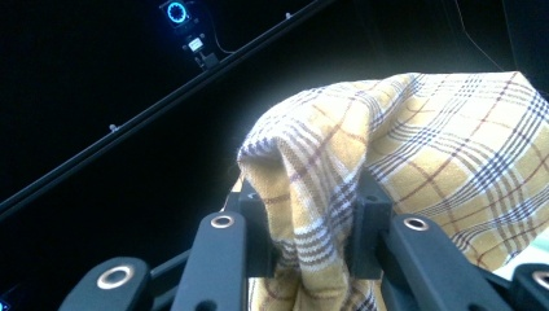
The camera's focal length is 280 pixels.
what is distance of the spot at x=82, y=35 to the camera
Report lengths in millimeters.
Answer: Looks like 778 mm.
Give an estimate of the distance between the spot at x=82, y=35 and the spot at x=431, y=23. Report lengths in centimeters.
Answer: Straight line: 139.2 cm.
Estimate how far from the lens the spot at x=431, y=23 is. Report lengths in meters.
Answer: Somewhere near 1.293 m.
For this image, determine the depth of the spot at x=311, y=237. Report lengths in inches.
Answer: Estimated at 2.8 in.
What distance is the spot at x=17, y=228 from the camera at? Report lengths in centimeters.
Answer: Somewhere near 80.1 cm.
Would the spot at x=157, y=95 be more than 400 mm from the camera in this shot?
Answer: yes
